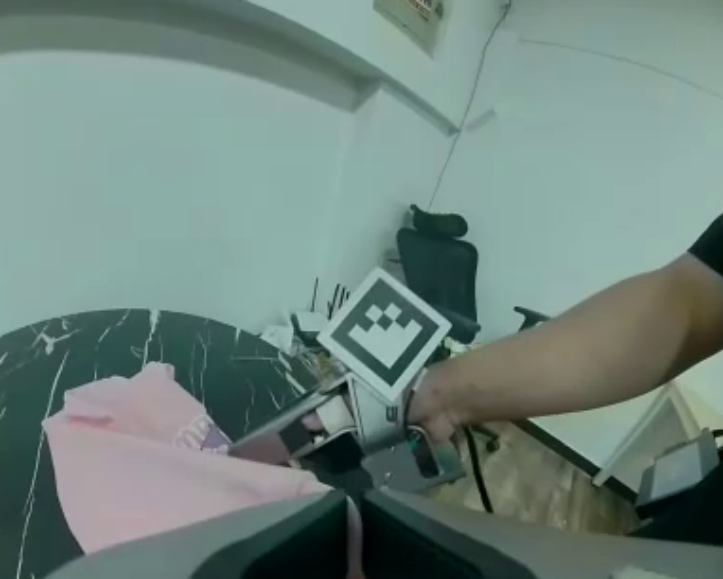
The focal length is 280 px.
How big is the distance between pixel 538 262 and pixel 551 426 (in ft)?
3.150

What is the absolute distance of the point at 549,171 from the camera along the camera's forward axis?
1.315 meters

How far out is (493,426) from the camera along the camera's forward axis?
4.853 ft

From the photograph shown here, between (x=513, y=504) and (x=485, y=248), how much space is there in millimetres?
1316

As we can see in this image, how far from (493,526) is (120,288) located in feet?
3.422

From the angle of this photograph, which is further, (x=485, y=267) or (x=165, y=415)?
(x=485, y=267)

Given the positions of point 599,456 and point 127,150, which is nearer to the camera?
point 127,150

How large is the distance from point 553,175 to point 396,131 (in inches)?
31.76

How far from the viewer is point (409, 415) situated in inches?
7.43

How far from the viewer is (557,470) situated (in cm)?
123.7

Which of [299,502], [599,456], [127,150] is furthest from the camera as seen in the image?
[599,456]

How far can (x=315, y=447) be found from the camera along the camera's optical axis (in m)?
0.177

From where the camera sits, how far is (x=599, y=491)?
3.679ft

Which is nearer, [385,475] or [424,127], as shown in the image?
[385,475]

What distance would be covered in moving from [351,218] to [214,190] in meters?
0.610

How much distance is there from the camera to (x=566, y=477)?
3.903ft

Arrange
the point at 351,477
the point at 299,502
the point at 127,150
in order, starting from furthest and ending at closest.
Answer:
the point at 127,150 > the point at 351,477 > the point at 299,502

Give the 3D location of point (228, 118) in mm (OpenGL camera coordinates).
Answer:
(-406, 557, -820)

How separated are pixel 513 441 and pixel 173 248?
1891 millimetres

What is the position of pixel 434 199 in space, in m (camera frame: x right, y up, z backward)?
(0.422, 0.532, -1.672)

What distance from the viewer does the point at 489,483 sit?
1097mm

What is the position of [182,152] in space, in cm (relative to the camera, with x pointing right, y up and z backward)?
(-52.1, 43.3, -76.0)

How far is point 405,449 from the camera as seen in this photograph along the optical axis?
183mm
